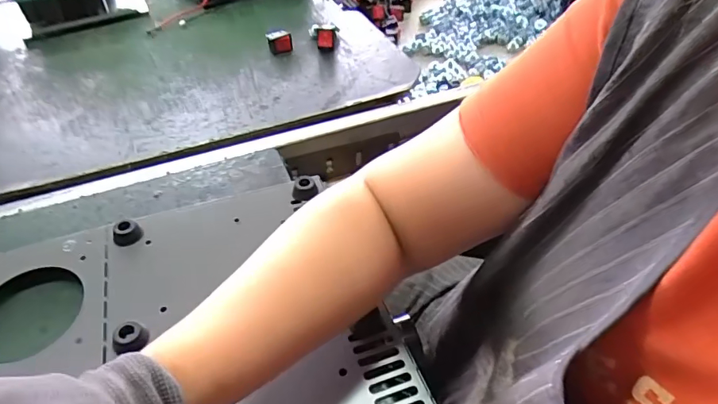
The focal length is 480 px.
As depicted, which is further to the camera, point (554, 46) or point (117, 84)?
point (117, 84)

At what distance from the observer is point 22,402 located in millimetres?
168

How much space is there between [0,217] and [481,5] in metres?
0.854

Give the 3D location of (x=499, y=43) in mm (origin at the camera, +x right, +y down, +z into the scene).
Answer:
(244, -280, 851)

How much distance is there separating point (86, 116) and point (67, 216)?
0.543 ft

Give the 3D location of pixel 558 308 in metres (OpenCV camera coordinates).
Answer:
(0.103, 0.055, 0.259)

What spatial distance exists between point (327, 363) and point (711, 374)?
216mm

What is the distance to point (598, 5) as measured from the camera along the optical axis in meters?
0.232

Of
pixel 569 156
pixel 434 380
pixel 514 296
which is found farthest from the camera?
pixel 434 380

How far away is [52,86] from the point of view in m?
0.595

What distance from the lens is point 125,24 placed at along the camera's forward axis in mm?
715

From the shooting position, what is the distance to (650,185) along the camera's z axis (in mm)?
212

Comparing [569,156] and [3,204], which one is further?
[3,204]

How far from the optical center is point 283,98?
58.9 cm

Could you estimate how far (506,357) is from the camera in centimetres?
31.3

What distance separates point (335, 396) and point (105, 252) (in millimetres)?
234

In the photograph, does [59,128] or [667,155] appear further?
[59,128]

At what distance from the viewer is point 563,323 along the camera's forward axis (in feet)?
0.831

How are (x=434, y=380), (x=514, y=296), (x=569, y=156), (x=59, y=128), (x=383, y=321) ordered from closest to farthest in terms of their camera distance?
(x=569, y=156) < (x=514, y=296) < (x=383, y=321) < (x=434, y=380) < (x=59, y=128)

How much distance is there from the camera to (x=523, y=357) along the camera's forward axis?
287 millimetres

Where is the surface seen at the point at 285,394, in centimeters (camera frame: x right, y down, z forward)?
(-5.0, 12.8, 32.0)

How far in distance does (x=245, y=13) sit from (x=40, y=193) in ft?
1.428

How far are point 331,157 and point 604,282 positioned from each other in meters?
0.387
